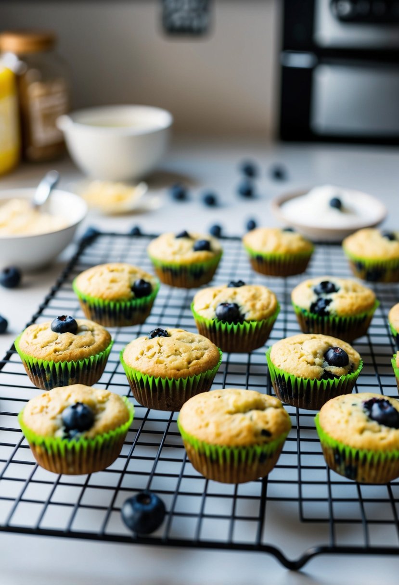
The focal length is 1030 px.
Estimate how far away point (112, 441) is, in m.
0.606
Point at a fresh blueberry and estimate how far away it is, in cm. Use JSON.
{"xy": [143, 512], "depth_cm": 55.8}
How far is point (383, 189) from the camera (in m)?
1.086
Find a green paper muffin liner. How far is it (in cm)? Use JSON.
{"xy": [78, 449], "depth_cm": 59.4}
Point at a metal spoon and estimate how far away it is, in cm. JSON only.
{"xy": [45, 189], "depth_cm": 93.5}
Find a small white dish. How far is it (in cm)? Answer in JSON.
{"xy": [116, 140], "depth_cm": 104.9}
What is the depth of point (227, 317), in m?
0.734
